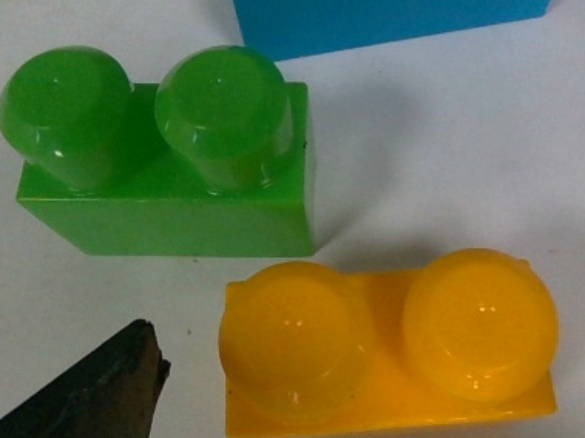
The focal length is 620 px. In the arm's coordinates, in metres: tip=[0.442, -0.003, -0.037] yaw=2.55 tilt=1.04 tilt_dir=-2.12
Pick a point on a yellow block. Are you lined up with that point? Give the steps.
Yellow block: pixel (388, 343)
Where the gripper would land, going straight down: (409, 347)
Gap right in the picture ≈ -0.003 m
Gap up in the picture ≈ 0.005 m
Picture right, in the arm's axes = (cos(yaw), sin(yaw)) = (cos(2.55), sin(2.55)) = (-0.830, 0.558)
Picture up, in the arm's axes = (-sin(yaw), cos(yaw)) = (-0.558, -0.830)
Move = gap right · picture right + gap up · picture up = -0.003 · (-0.830, 0.558) + 0.005 · (-0.558, -0.830) = (0.000, -0.006) m
Target = tip + move = (0.442, -0.003) + (0.000, -0.006) = (0.442, -0.009) m
Distance to move = √(0.000² + (-0.006)²) = 0.006 m
Lined up (within 0.02 m)? 0.006 < 0.02, so yes
